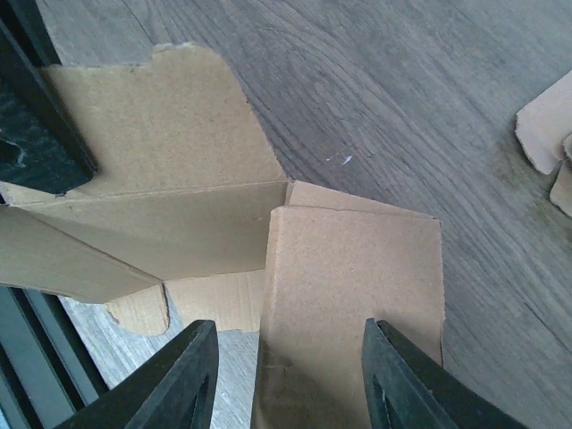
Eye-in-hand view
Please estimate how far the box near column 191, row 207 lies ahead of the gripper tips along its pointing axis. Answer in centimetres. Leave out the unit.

4.4

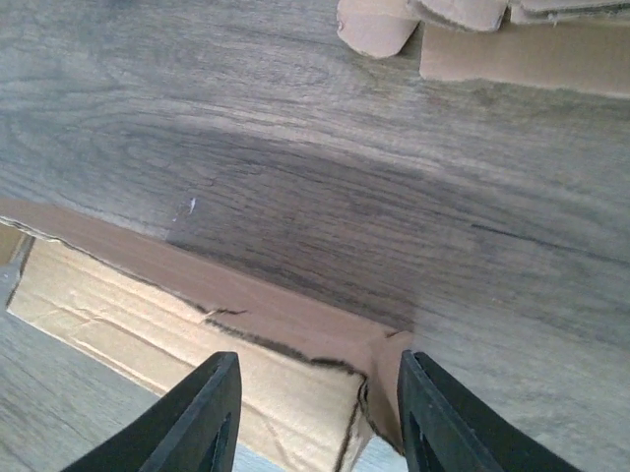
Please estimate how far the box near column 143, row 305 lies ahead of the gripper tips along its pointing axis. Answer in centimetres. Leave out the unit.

5.8

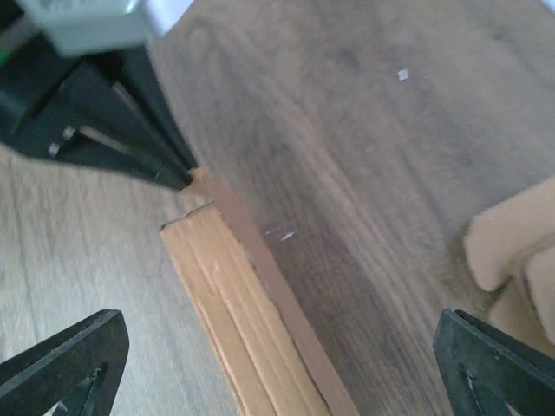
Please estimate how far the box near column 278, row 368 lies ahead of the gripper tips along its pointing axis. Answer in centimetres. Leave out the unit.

5.0

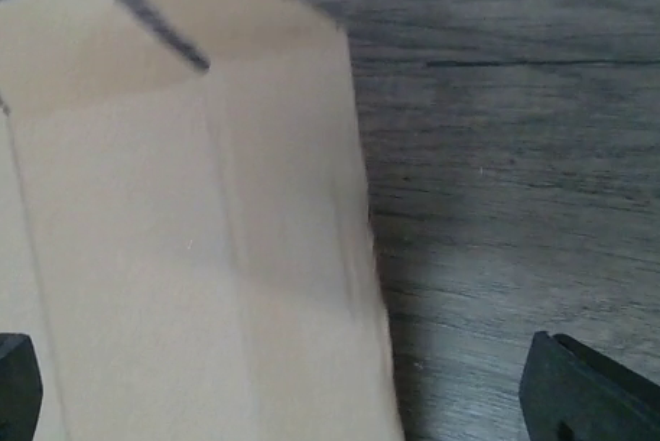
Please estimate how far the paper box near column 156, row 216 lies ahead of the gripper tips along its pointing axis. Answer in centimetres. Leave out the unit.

12.9

